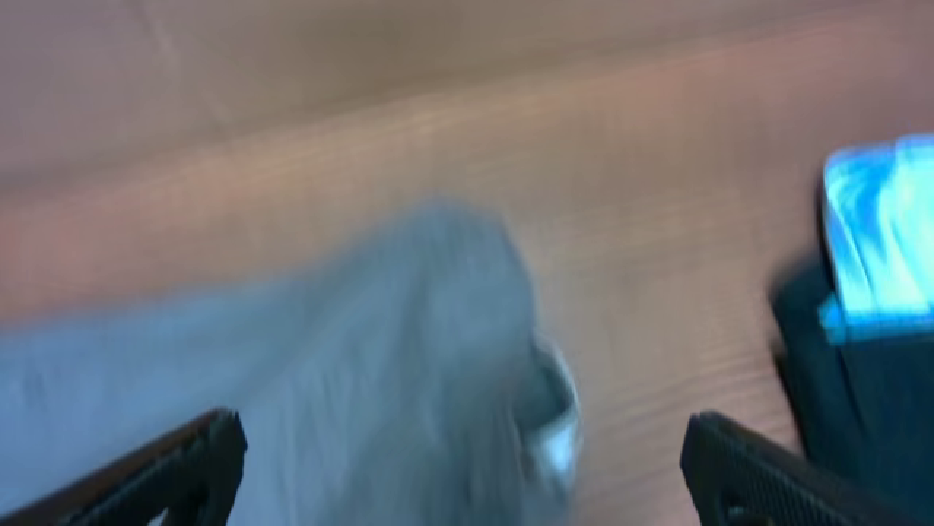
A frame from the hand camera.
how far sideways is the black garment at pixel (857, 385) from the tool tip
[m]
From here, 0.222 meters to the right.

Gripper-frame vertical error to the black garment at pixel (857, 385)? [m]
Move the gripper 0.103 meters down.

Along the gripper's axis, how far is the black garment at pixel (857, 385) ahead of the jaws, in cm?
Around 14.2 centimeters to go.

